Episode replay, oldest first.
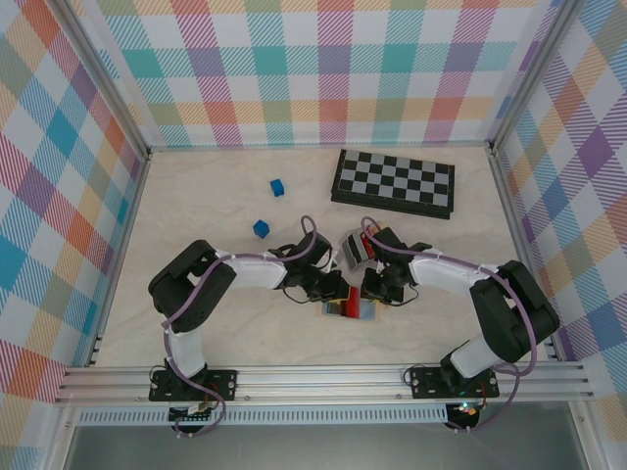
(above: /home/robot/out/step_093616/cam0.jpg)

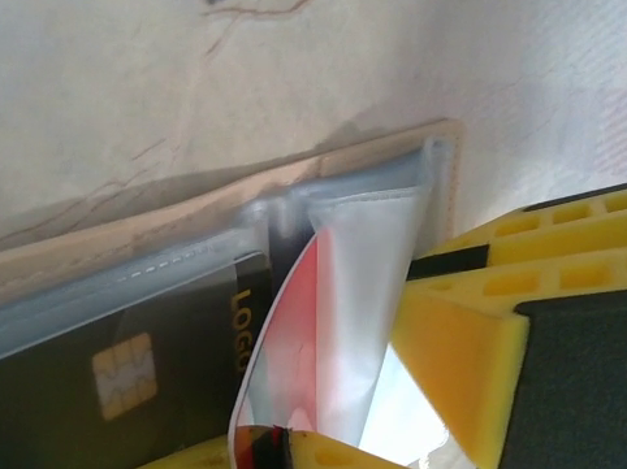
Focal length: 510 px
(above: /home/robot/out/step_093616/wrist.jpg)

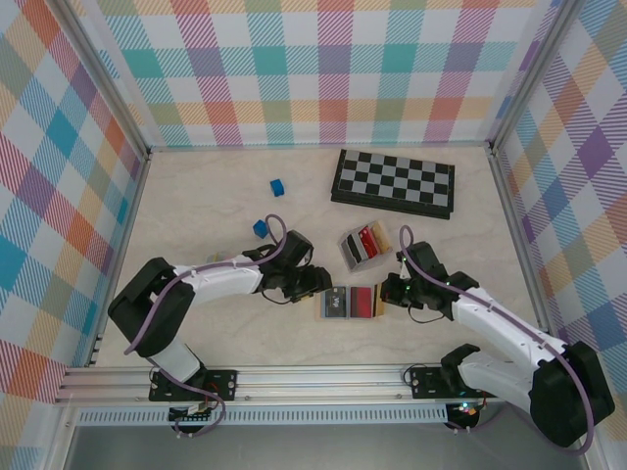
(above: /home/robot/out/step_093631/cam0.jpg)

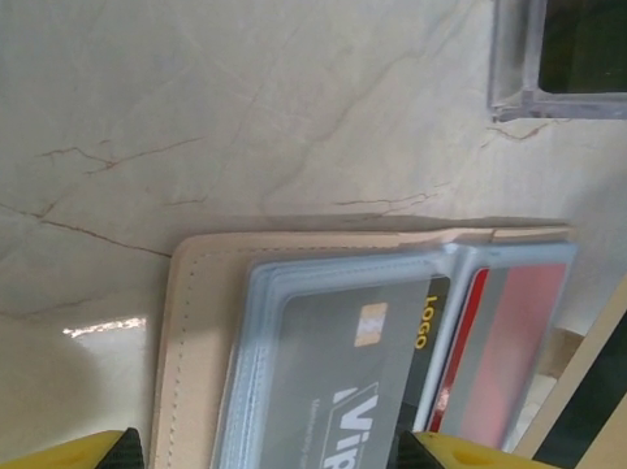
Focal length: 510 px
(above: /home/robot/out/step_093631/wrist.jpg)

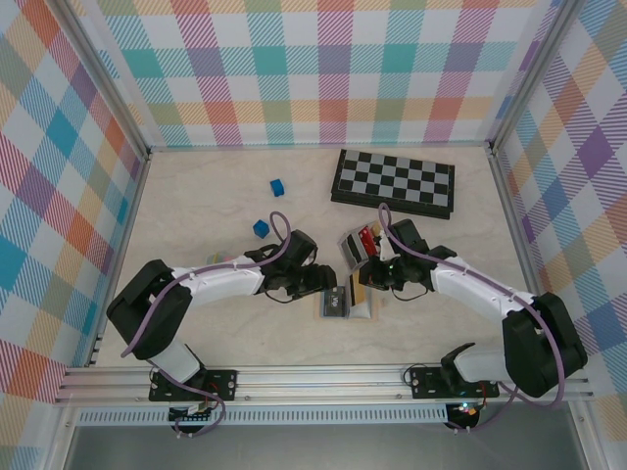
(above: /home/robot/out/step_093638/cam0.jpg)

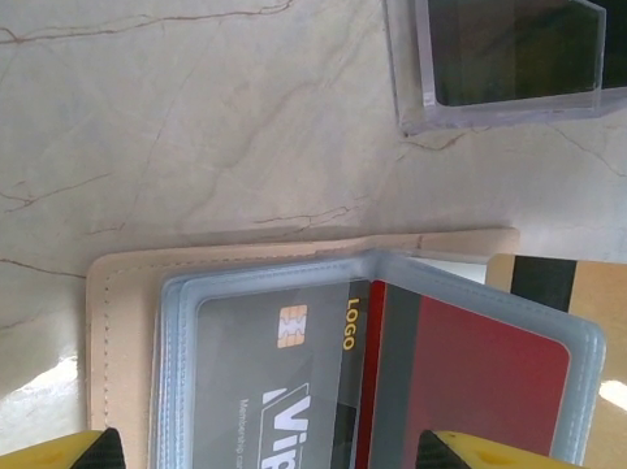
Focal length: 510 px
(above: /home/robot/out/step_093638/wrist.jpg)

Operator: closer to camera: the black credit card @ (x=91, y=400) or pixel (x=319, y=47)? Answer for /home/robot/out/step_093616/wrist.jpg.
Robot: Between the black credit card @ (x=91, y=400) and pixel (x=319, y=47), the one that comes first in depth is the black credit card @ (x=91, y=400).
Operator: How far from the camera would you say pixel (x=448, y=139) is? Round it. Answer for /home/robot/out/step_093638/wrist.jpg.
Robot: Along the camera's viewing axis, pixel (x=448, y=139) is 17 centimeters out.
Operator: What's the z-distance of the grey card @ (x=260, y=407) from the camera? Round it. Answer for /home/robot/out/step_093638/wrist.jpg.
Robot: Seen from the camera, the grey card @ (x=260, y=407) lies at a depth of 13 centimeters.
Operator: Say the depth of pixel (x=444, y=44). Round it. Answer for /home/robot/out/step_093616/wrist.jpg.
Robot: The estimated depth of pixel (x=444, y=44) from the camera is 13 centimeters.
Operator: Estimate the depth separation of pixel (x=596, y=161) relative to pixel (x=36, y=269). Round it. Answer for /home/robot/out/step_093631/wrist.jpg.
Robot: Pixel (x=596, y=161) sits deeper in the scene than pixel (x=36, y=269), by 11 centimeters.
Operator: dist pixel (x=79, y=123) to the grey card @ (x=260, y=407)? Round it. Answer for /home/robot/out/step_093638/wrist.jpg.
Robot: The grey card @ (x=260, y=407) lies at a distance from pixel (x=79, y=123) of about 8 centimeters.
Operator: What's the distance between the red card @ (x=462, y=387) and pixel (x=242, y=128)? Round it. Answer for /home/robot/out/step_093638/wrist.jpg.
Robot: The direct distance between the red card @ (x=462, y=387) and pixel (x=242, y=128) works out to 8 centimeters.
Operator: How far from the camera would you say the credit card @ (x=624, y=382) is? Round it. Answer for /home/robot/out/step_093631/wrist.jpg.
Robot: The range from the camera to the credit card @ (x=624, y=382) is 17 centimeters.
